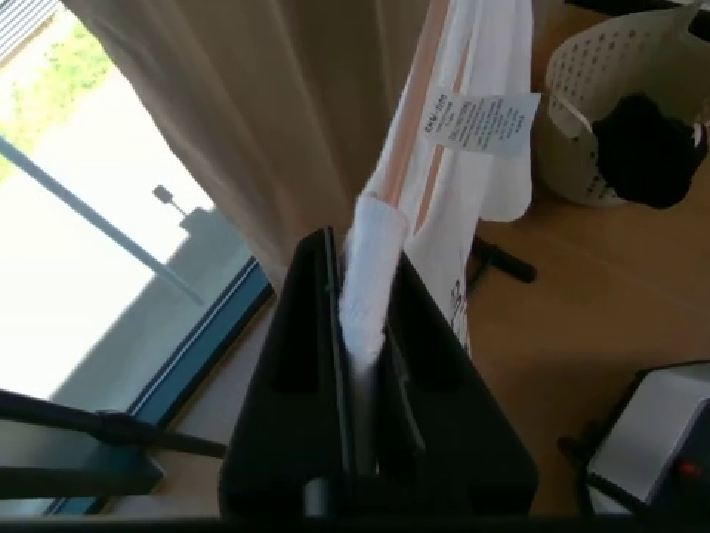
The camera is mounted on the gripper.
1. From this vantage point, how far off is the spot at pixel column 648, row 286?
Approximately 1276 mm.
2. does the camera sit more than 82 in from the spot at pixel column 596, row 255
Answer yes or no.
No.
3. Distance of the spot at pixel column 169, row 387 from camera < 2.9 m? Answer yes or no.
Yes.
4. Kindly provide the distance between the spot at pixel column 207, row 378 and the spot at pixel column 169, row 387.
Close to 109 mm.
